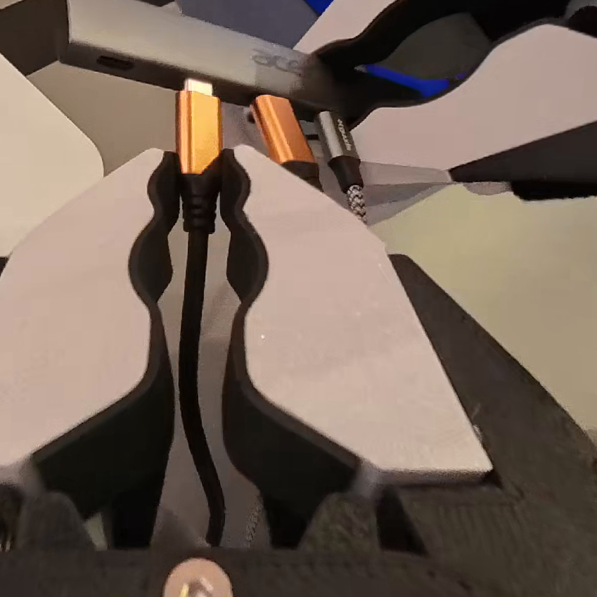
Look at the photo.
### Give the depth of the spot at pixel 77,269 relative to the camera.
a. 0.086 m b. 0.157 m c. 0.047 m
a

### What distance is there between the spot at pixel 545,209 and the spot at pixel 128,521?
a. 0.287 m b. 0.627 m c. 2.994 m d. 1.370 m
a

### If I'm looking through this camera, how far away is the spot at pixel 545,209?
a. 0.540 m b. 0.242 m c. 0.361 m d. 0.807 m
c

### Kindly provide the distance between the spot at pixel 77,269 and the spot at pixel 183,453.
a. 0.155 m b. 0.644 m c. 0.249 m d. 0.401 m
a

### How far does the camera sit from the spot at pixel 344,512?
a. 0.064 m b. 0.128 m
a

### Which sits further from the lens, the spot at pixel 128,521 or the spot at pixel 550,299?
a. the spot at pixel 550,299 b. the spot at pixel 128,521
a

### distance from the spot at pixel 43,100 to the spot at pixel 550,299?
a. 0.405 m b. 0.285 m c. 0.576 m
b

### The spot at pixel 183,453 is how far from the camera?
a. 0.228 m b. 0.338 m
a

